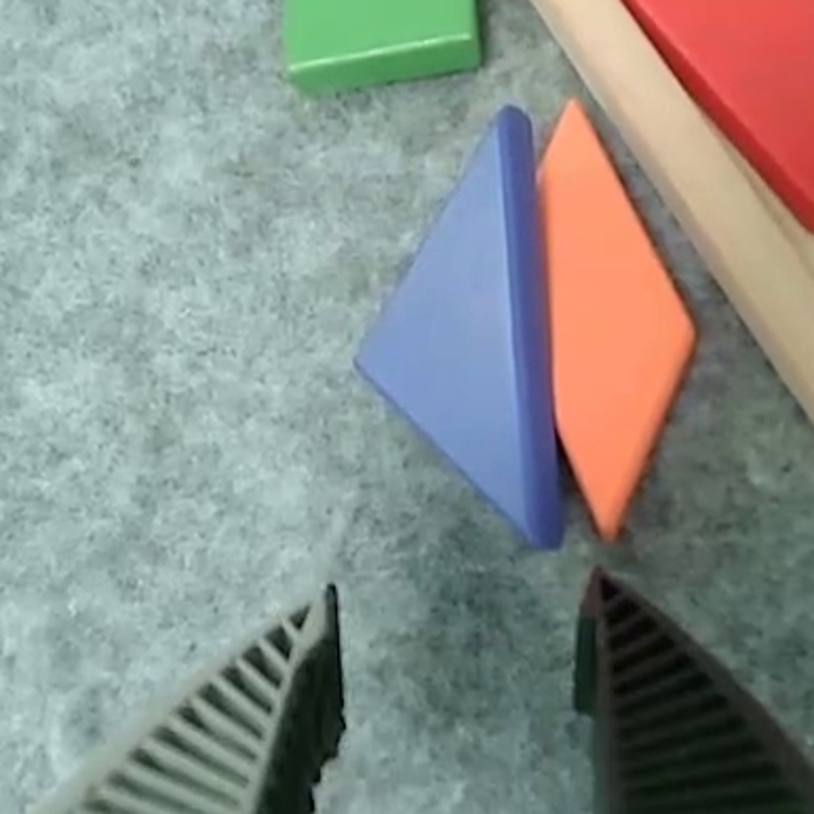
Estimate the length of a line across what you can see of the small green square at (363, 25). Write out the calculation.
Actual size ~ 3.4 cm
Opposite edges: (283, 25), (481, 25)
Size in the image = 481 - 283 = 198 px
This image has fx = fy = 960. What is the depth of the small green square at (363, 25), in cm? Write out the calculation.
Distance from the camera = focal length * actual size / size in the image = 960 * 3.4 / 198 = 16.5 cm
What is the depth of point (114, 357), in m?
0.17
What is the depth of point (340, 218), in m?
0.17
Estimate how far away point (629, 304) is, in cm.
13.6
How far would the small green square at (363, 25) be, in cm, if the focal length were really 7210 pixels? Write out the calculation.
Distance from the camera = focal length * actual size / size in the image = 7210 * 3.4 / 198 = 123.8 cm
